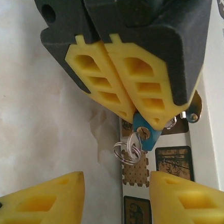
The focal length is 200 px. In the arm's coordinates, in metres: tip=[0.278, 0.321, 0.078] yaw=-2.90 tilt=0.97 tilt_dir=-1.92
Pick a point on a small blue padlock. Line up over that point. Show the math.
Small blue padlock: pixel (150, 134)
Where the gripper would land: (56, 177)
Offset right in the picture ≈ 0.017 m
Offset up in the picture ≈ 0.023 m
Picture right, in the arm's axes = (cos(yaw), sin(yaw)) = (cos(-2.90), sin(-2.90)) = (-0.971, -0.239)
Picture up, in the arm's axes = (-sin(yaw), cos(yaw)) = (0.239, -0.971)
Move = offset right × picture right + offset up × picture up = 0.017 × (-0.971, -0.239) + 0.023 × (0.239, -0.971) = (-0.011, -0.026) m
New position = tip + move = (0.278, 0.321) + (-0.011, -0.026) = (0.267, 0.295) m
Distance to move = √((-0.011)² + (-0.026)²) = 0.028 m
Lined up to begin with (within 0.02 m)? 0.028 ≥ 0.02, so no
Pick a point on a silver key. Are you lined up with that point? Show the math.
Silver key: pixel (134, 140)
Where the gripper would land: (56, 177)
Offset right in the picture ≈ 0.015 m
Offset up in the picture ≈ 0.021 m
Picture right, in the arm's axes = (cos(yaw), sin(yaw)) = (cos(-2.90), sin(-2.90)) = (-0.971, -0.239)
Picture up, in the arm's axes = (-sin(yaw), cos(yaw)) = (0.239, -0.971)
Move = offset right × picture right + offset up × picture up = 0.015 × (-0.971, -0.239) + 0.021 × (0.239, -0.971) = (-0.010, -0.024) m
New position = tip + move = (0.278, 0.321) + (-0.010, -0.024) = (0.268, 0.297) m
Distance to move = √((-0.010)² + (-0.024)²) = 0.026 m
Lined up (within 0.02 m)? 0.026 ≥ 0.02, so no
